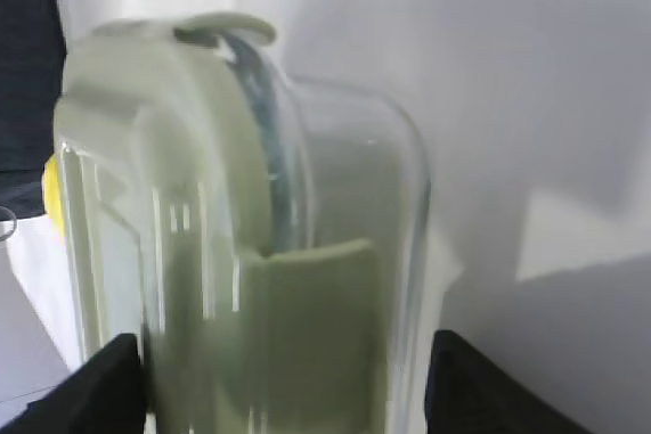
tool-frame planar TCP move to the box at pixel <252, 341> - left 0 inches, up 1 inch
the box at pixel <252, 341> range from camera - 3 inches
